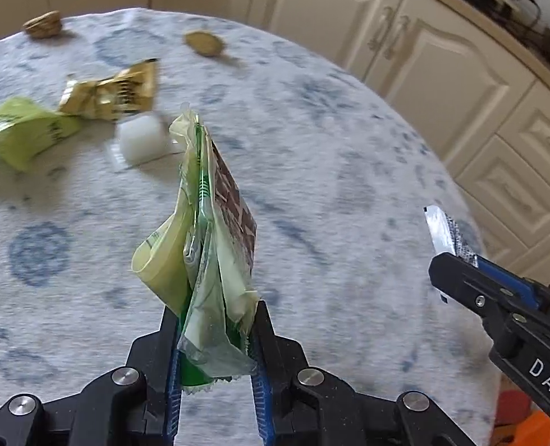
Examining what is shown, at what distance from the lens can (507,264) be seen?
1.108 metres

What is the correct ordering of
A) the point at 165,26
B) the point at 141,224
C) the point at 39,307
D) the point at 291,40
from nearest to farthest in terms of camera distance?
the point at 39,307 → the point at 141,224 → the point at 165,26 → the point at 291,40

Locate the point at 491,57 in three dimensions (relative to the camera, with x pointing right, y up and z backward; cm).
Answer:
(58.6, 41.5, -70.4)

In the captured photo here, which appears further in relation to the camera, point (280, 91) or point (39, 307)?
point (280, 91)

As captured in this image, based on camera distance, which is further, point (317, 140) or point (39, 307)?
point (317, 140)

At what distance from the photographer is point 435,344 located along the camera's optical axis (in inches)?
8.39

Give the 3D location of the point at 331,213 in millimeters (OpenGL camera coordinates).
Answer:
(40, 6, -242)

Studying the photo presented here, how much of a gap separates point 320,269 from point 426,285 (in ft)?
0.292

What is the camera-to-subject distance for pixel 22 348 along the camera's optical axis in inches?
5.22

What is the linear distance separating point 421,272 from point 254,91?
203mm

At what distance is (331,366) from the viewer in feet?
0.599

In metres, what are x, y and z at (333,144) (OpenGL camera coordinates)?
(0.050, 0.065, -0.283)

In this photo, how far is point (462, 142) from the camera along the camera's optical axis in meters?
0.922

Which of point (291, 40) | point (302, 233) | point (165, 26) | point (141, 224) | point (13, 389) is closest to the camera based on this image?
point (13, 389)

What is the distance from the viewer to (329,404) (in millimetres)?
69

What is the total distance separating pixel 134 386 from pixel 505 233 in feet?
4.239

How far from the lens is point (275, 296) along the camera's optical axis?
0.195 meters

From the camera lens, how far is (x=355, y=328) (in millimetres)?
201

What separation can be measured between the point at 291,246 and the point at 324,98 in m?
0.171

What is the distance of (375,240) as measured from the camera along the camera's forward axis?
24.2cm

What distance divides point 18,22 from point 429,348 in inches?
41.21

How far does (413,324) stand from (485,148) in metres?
0.913

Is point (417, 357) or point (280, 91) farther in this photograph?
point (280, 91)
